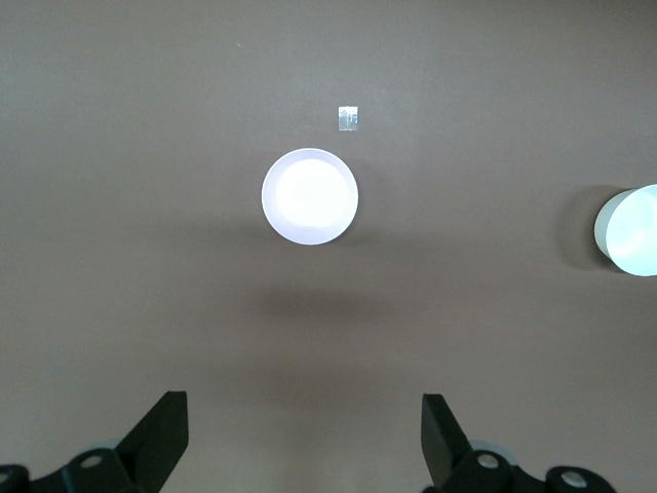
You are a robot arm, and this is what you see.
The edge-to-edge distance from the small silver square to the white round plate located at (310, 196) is 0.03 m.
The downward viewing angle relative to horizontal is 77°.
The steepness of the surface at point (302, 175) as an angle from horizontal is 3°.
